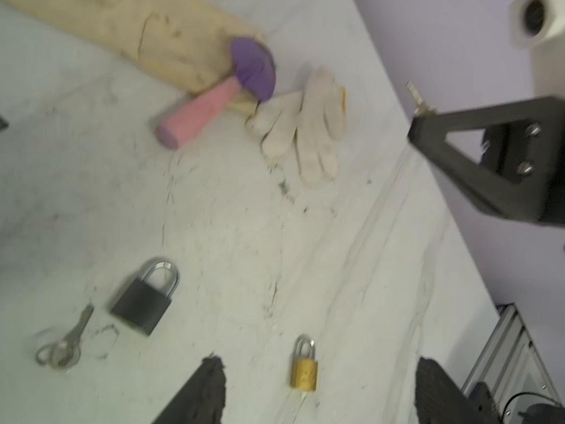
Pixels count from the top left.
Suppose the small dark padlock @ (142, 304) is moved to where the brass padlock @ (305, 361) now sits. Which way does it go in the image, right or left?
right
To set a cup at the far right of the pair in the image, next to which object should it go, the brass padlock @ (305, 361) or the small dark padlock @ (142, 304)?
the brass padlock
